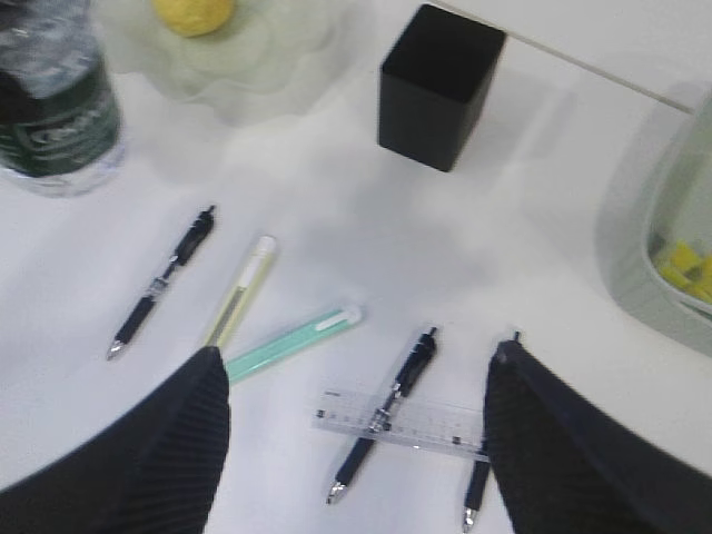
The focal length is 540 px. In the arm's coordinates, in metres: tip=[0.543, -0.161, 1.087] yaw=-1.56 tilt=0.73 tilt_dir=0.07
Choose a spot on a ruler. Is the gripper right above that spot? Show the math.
Ruler: at (434, 427)
Where the gripper would land: (367, 398)
Offset right in the picture ≈ 0.047 m
Offset up in the picture ≈ -0.021 m
Picture right, in the arm's axes = (cos(yaw), sin(yaw)) = (cos(-1.56), sin(-1.56)) = (0.011, -1.000)
Picture up, in the arm's axes = (-sin(yaw), cos(yaw)) = (1.000, 0.011)
Move = offset right × picture right + offset up × picture up = 0.047 × (0.011, -1.000) + (-0.021) × (1.000, 0.011) = (-0.020, -0.047) m
Target = tip + move = (0.543, -0.161) + (-0.020, -0.047) = (0.523, -0.208) m
Distance to move = √((-0.020)² + (-0.047)²) = 0.051 m
Lined up (within 0.02 m)? 0.051 ≥ 0.02, so no
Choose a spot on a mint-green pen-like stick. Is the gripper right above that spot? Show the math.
Mint-green pen-like stick: at (339, 319)
Where the gripper would land: (367, 398)
Offset right in the picture ≈ -0.021 m
Offset up in the picture ≈ 0.060 m
Picture right, in the arm's axes = (cos(yaw), sin(yaw)) = (cos(-1.56), sin(-1.56)) = (0.011, -1.000)
Picture up, in the arm's axes = (-sin(yaw), cos(yaw)) = (1.000, 0.011)
Move = offset right × picture right + offset up × picture up = -0.021 × (0.011, -1.000) + 0.060 × (1.000, 0.011) = (0.060, 0.022) m
Target = tip + move = (0.543, -0.161) + (0.060, 0.022) = (0.603, -0.139) m
Distance to move = √(0.060² + 0.022²) = 0.064 m
Lined up (within 0.02 m)? 0.064 ≥ 0.02, so no
